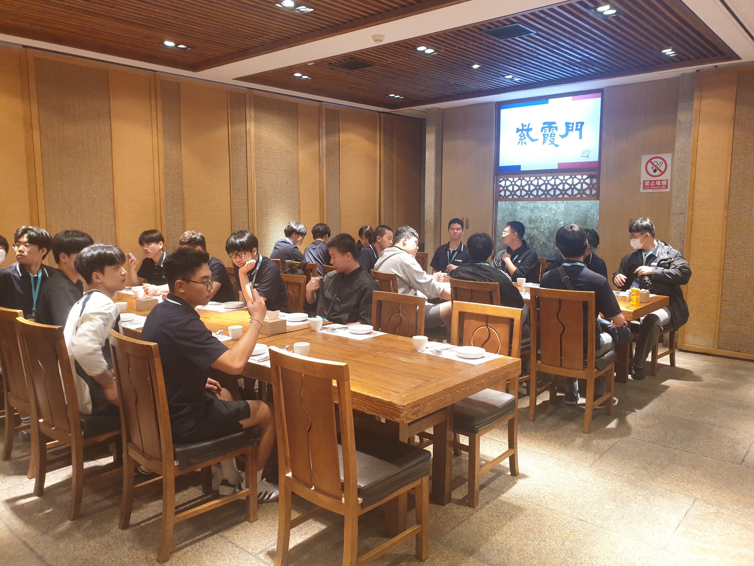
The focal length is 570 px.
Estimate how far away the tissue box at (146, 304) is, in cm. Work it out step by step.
Edge pixels: (135, 304), (160, 301)
Actual span ~ 19.3 cm
Span in the image = sqrt((160 - 135)**2 + (304 - 301)**2) = 25 px
Distance from the camera = focal length * actual span / span in the image = 570 * 19.3 / 25 = 440.0 cm
